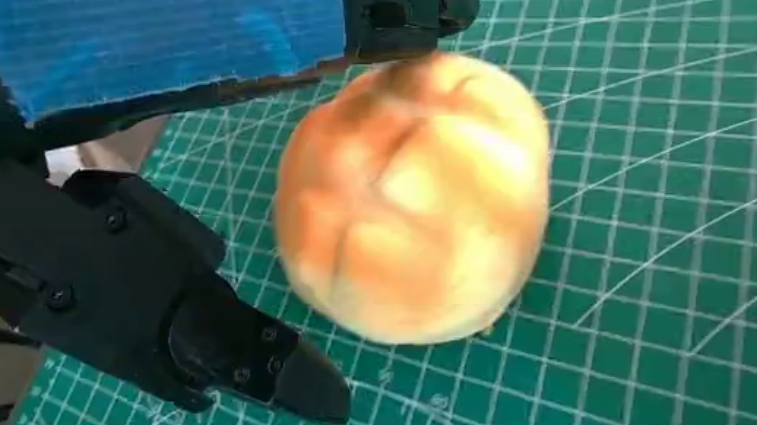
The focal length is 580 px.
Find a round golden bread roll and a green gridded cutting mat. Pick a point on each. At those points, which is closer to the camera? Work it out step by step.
Round golden bread roll: at (414, 200), depth ≈ 11.8 cm
Green gridded cutting mat: at (630, 37), depth ≈ 17.7 cm
Compare the depths: 11.8 < 17.7
Answer: round golden bread roll
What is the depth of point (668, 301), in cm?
13.7
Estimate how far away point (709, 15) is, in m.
0.17
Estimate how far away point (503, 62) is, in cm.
19.1
